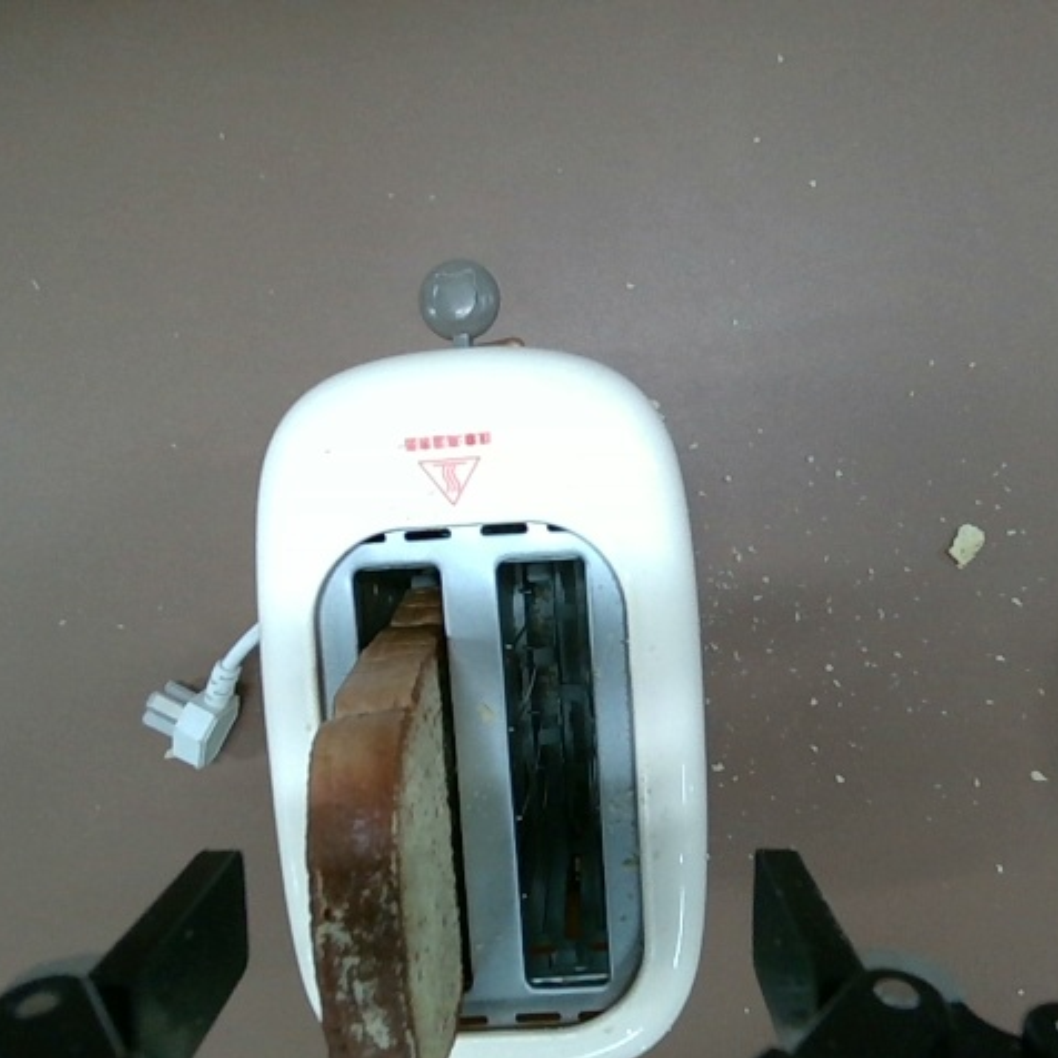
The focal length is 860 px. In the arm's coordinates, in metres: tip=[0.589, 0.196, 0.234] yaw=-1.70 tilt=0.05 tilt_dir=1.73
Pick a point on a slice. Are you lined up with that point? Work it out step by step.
Slice: at (378, 821)
Going straight down, the gripper lands at: (538, 714)
Gap right in the image ≈ -0.028 m
Gap up in the image ≈ 0.003 m
Image right, in the arm's axes = (cos(yaw), sin(yaw)) = (cos(-1.70), sin(-1.70)) = (-0.129, -0.992)
Image up, in the arm's axes = (-sin(yaw), cos(yaw)) = (0.992, -0.129)
Move = gap right × image right + gap up × image up = -0.028 × (-0.129, -0.992) + 0.003 × (0.992, -0.129) = (0.007, 0.027) m
Target = tip + move = (0.589, 0.196) + (0.007, 0.027) = (0.596, 0.223) m
Distance to move = √(0.007² + 0.027²) = 0.028 m
Lined up (within 0.02 m)? 0.028 ≥ 0.02, so no
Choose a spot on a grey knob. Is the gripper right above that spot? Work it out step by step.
Grey knob: at (456, 290)
Going straight down, the gripper lands at: (538, 714)
Gap right in the image ≈ -0.022 m
Gap up in the image ≈ 0.128 m
Image right, in the arm's axes = (cos(yaw), sin(yaw)) = (cos(-1.70), sin(-1.70)) = (-0.129, -0.992)
Image up, in the arm's axes = (-sin(yaw), cos(yaw)) = (0.992, -0.129)
Move = gap right × image right + gap up × image up = -0.022 × (-0.129, -0.992) + 0.128 × (0.992, -0.129) = (0.130, 0.005) m
Target = tip + move = (0.589, 0.196) + (0.130, 0.005) = (0.719, 0.201) m
Distance to move = √(0.130² + 0.005²) = 0.130 m
Lined up (within 0.02 m)? 0.130 ≥ 0.02, so no
